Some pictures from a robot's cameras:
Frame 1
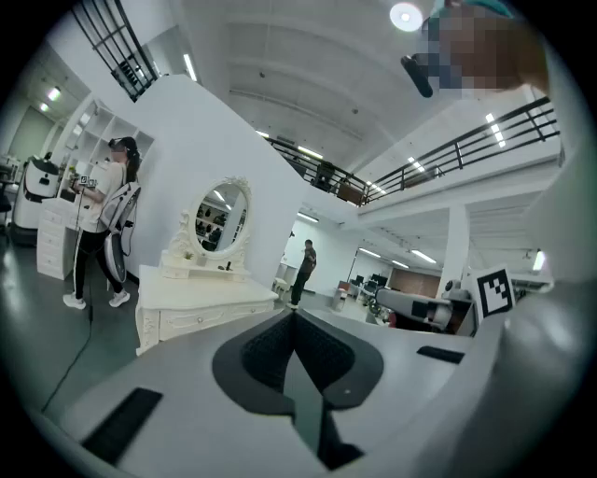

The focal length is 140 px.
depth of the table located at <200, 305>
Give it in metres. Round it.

0.6 m

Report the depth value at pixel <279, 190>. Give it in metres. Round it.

1.6 m

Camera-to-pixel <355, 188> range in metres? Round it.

3.8 m

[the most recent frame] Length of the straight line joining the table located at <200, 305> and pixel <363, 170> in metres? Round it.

6.1 m

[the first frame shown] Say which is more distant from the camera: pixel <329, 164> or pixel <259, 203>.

Pixel <329, 164>

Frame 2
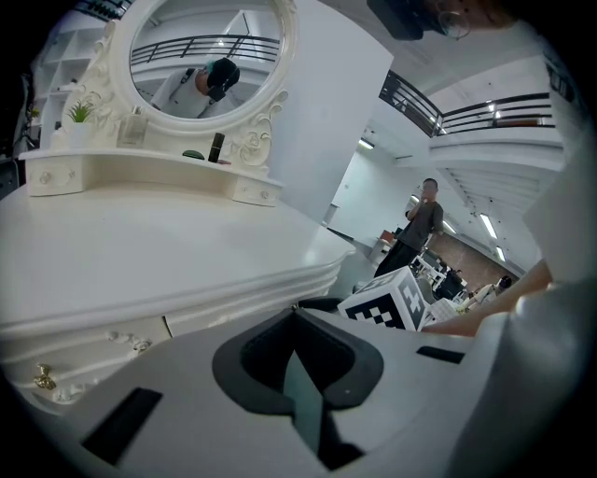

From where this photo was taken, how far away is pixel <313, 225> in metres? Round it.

0.5 m

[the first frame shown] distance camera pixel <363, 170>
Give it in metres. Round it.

4.9 m

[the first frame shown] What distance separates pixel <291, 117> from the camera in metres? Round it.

4.4 m

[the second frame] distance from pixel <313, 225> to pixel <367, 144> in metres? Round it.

3.2 m

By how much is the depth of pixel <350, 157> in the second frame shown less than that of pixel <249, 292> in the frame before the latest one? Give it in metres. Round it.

0.3 m

